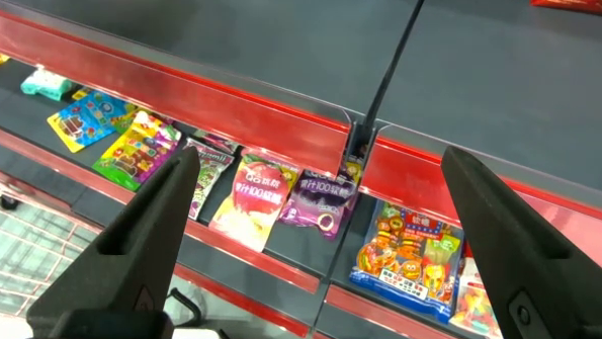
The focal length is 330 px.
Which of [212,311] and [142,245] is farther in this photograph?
[212,311]

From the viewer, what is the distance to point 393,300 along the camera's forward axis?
20.77 inches

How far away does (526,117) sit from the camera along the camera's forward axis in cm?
20.1

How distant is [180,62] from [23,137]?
723 mm

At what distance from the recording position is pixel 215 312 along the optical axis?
964 mm

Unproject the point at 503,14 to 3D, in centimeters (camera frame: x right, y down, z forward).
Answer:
(15.8, -12.2, 26.0)

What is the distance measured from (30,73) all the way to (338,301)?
3.101ft

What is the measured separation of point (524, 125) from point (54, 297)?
0.758 feet

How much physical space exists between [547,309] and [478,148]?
13.1 centimetres

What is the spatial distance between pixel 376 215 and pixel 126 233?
0.545 metres

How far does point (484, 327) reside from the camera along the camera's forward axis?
1.628 feet

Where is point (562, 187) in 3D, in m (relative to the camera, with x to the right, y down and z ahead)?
(0.138, 0.010, 0.177)

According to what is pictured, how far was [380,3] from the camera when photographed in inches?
10.63

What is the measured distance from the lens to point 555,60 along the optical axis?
23.0 centimetres

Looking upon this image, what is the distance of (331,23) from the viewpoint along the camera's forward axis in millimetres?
255

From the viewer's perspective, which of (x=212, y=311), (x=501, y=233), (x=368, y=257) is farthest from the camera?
(x=212, y=311)

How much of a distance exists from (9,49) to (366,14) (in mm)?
320

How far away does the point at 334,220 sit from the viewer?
1.952 ft

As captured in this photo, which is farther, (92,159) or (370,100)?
(92,159)

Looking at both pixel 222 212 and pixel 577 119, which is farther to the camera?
pixel 222 212

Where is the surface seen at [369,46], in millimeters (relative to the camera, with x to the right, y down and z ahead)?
(49, -90, 239)

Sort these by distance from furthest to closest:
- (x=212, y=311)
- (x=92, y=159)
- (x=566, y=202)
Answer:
1. (x=212, y=311)
2. (x=92, y=159)
3. (x=566, y=202)

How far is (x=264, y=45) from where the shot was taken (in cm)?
24.2
